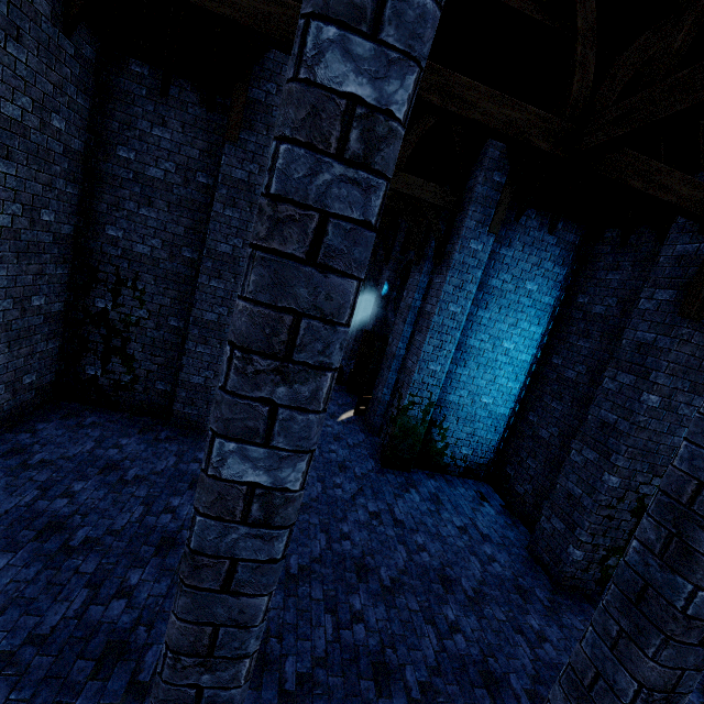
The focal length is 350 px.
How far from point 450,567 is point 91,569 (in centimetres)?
552

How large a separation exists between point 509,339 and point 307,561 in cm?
693

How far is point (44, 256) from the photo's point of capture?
641 centimetres

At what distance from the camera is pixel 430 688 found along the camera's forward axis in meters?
4.26

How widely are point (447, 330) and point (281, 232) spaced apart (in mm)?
7543

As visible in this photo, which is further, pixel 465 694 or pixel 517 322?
pixel 517 322

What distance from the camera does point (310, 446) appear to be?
1620 mm

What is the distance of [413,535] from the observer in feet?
22.6

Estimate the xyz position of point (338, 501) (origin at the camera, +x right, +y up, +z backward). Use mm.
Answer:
(-283, -3072, -7254)

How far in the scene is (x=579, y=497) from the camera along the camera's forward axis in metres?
6.62

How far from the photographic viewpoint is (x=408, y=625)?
16.3ft

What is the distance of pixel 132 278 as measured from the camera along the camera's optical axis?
24.8ft

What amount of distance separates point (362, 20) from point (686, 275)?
278 inches

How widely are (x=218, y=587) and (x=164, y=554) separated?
4155 millimetres

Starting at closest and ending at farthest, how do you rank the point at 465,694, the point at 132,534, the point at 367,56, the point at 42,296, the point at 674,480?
1. the point at 367,56
2. the point at 674,480
3. the point at 465,694
4. the point at 132,534
5. the point at 42,296

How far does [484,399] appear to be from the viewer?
9.38m

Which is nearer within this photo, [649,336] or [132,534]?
[132,534]

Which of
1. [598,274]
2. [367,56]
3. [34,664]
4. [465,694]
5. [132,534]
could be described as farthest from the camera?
[598,274]

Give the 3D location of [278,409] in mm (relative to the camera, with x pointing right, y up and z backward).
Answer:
(-319, -252, -1534)

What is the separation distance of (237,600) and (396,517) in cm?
619

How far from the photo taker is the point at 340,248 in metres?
1.41

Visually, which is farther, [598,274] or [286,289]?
[598,274]

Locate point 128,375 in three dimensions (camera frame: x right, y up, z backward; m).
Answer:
(-5.10, -0.54, -8.02)
